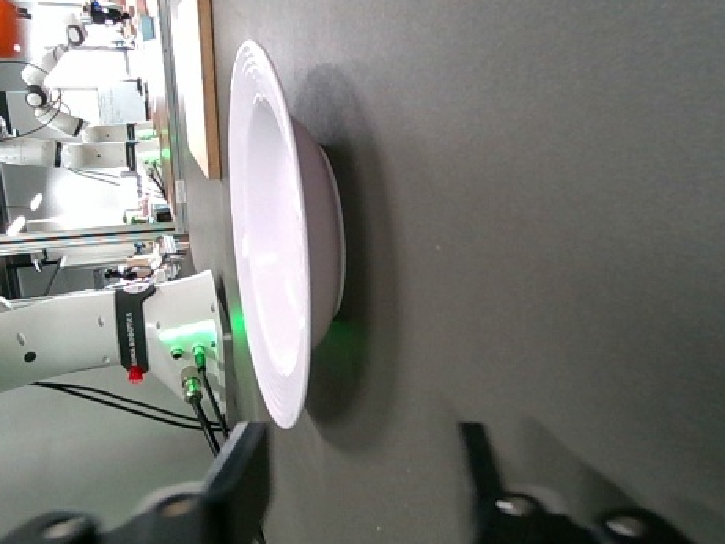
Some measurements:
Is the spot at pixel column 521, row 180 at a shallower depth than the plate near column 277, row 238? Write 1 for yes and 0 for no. 1
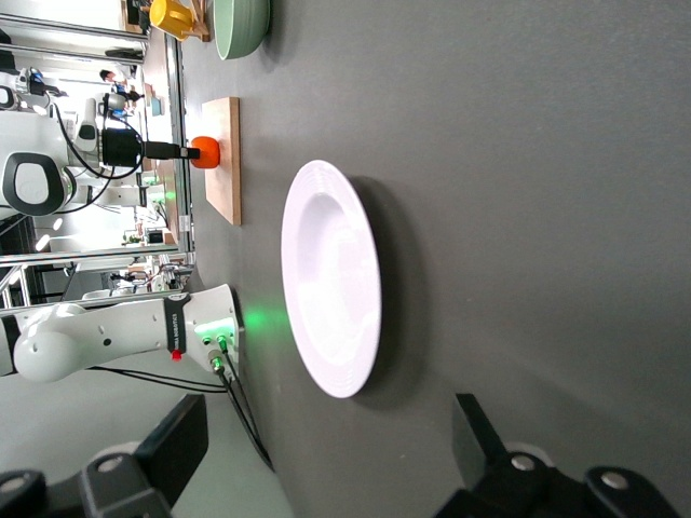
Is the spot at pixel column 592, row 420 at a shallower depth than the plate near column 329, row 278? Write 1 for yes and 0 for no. 1
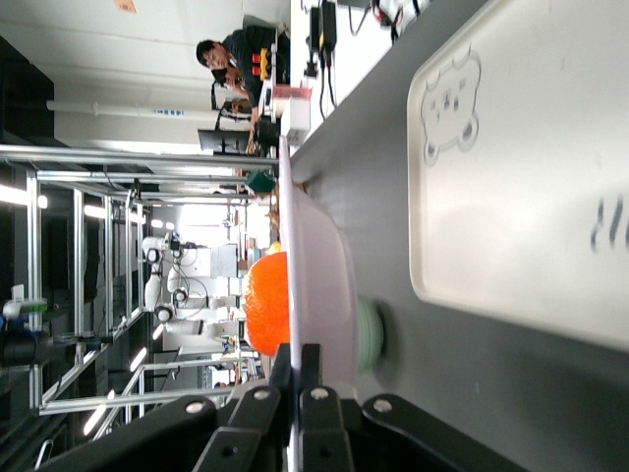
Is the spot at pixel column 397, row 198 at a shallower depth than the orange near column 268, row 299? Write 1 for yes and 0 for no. 0
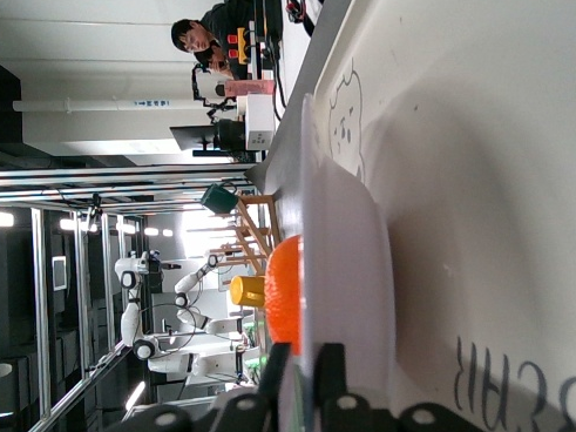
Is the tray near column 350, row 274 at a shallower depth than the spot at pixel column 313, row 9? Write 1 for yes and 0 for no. 1
